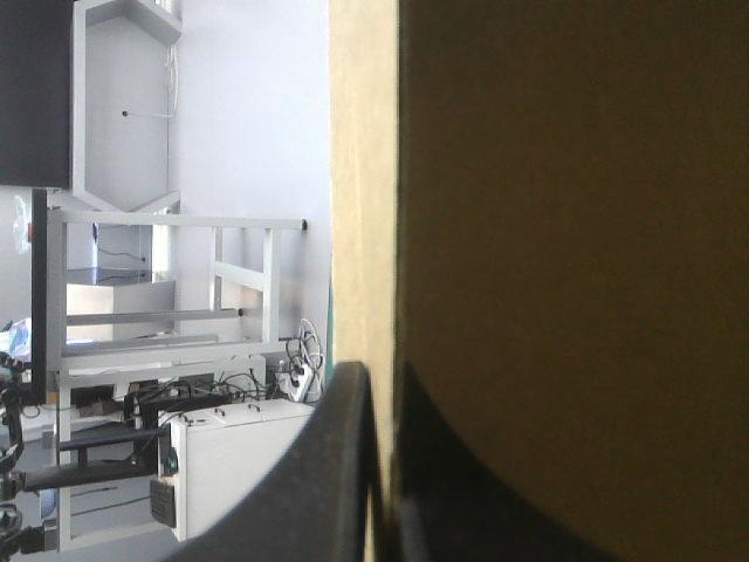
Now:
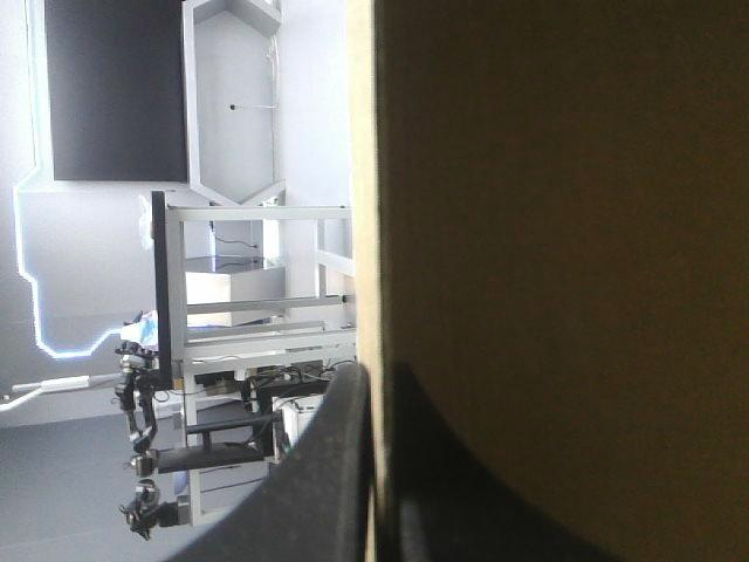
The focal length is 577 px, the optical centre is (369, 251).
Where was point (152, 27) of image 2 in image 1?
[39, 21]
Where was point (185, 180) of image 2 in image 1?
[67, 186]
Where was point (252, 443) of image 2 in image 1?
[133, 460]
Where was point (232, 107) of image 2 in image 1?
[124, 113]
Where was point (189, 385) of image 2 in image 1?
[63, 400]
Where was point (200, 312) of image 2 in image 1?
[79, 323]
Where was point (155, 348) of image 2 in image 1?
[26, 358]
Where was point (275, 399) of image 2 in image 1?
[162, 413]
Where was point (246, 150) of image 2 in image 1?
[138, 158]
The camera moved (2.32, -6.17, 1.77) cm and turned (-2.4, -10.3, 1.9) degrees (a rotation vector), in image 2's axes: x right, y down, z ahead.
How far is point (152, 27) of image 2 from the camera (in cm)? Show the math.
Match in image 1: (39, 21)
Lens distortion: small
Without the rotation = (39, 21) rotated by (2.4, 10.3, -1.9) degrees = (154, 21)
Parallax in y = 21 - 27 = -6 px, too small to triangulate
Depth: about 569.1 cm
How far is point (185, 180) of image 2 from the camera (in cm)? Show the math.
Match in image 1: (67, 186)
Lens distortion: small
Without the rotation = (67, 186) rotated by (2.4, 10.3, -1.9) degrees = (186, 175)
Parallax in y = 175 - 180 = -5 px, too small to triangulate
Depth: about 580.3 cm
